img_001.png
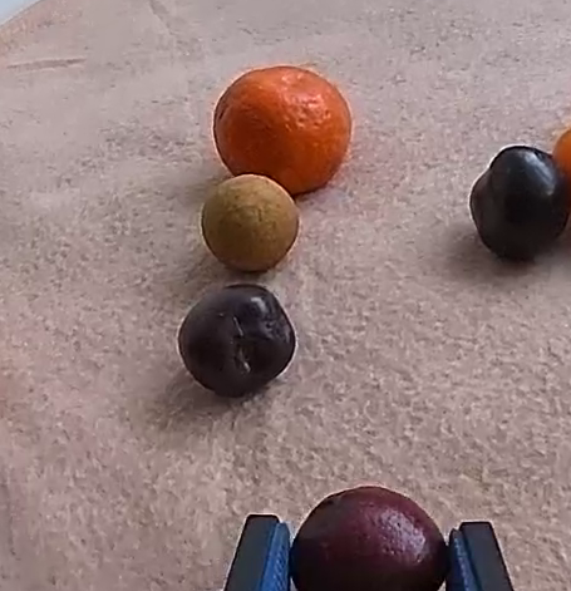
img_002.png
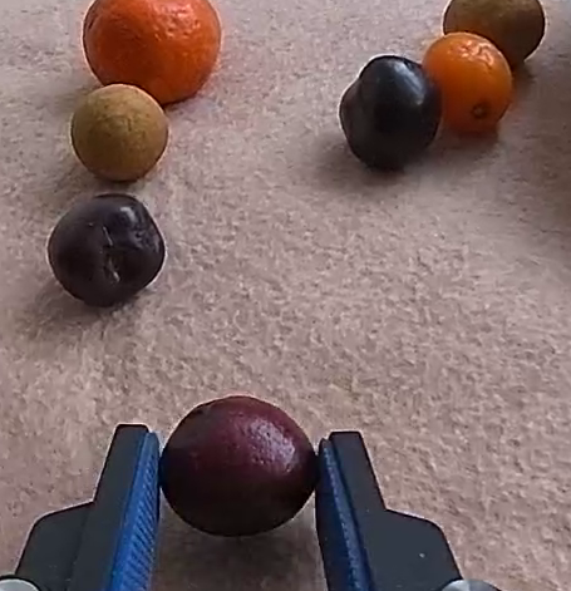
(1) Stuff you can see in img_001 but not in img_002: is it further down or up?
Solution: Up.
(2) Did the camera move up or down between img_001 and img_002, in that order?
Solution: Down.
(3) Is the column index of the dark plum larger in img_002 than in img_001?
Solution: No.
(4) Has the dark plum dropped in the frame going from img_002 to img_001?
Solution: Yes.
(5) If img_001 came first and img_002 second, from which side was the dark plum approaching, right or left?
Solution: Right.
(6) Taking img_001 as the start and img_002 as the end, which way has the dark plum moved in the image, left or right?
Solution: Left.
